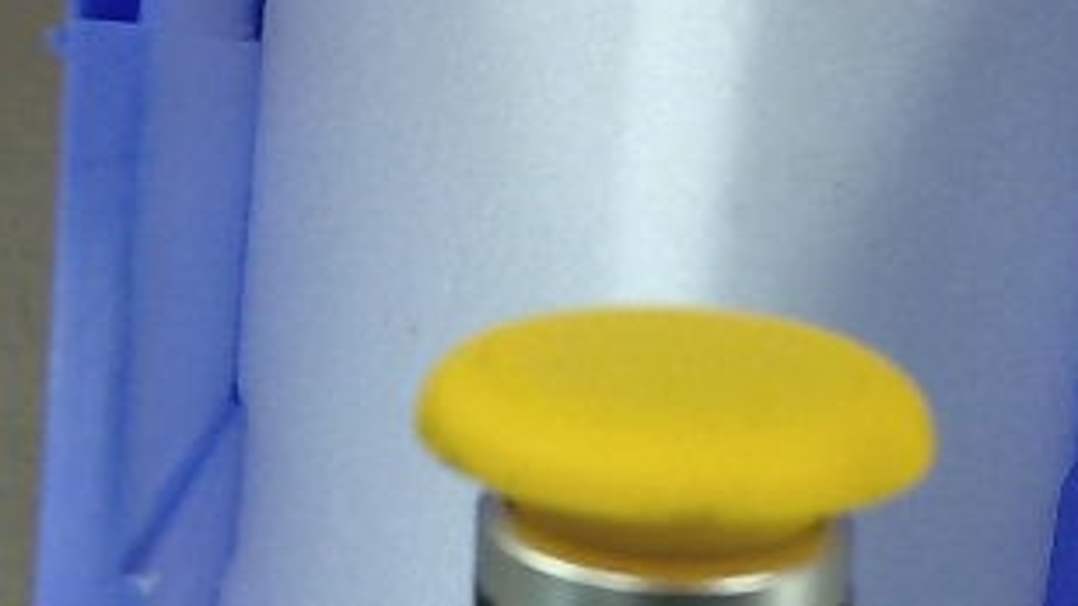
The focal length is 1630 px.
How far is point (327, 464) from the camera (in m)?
0.318
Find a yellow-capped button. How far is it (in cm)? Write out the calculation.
Position in the image: (677, 436)
Edges: (425, 434), (932, 434)
Span in the image = 932 − 425 = 507 px
Actual span ≈ 4.4 cm
Depth = focal length × actual span / span in the image = 1630 × 4.4 / 507 = 14.1 cm
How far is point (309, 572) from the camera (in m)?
0.321
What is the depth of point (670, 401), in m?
0.139
